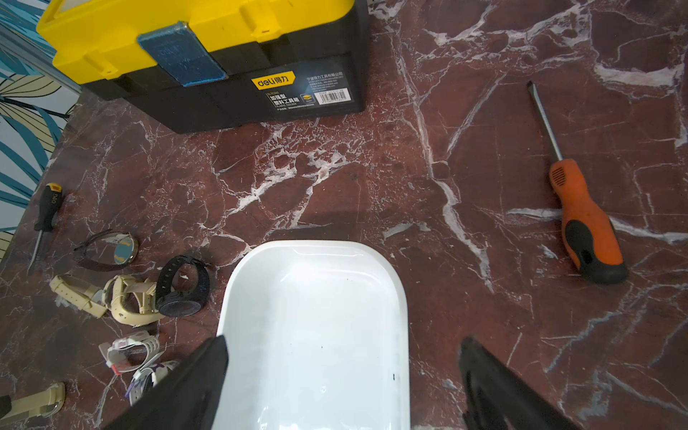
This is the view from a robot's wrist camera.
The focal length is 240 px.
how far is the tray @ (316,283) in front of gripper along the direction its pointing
around 14.0cm
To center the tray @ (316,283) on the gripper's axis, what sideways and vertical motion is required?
2.5cm to the left, then 9.5cm down
